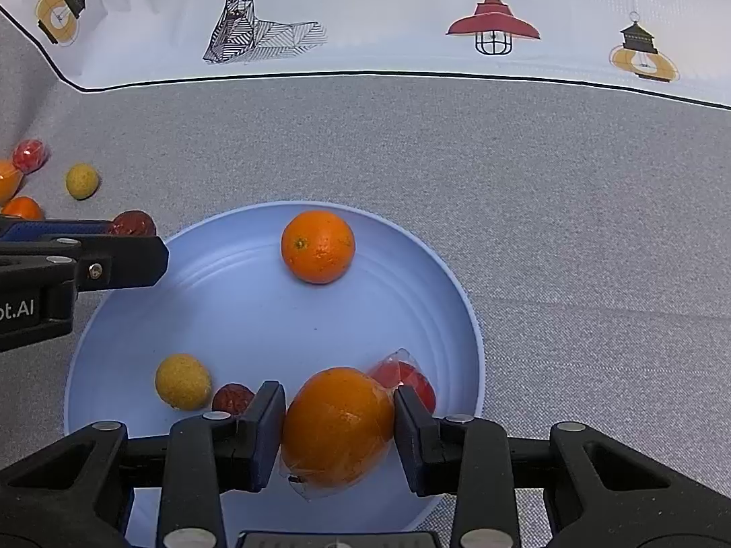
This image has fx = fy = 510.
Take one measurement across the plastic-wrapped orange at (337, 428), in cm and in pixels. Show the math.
Physical size ≈ 3.5 cm
Edge pixels: (314, 485), (361, 372)
Size in the image = sqrt((361 - 314)^2 + (485 - 372)^2) = 122 px
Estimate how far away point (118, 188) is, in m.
0.356
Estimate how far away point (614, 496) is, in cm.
6.2
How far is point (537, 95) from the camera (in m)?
0.344
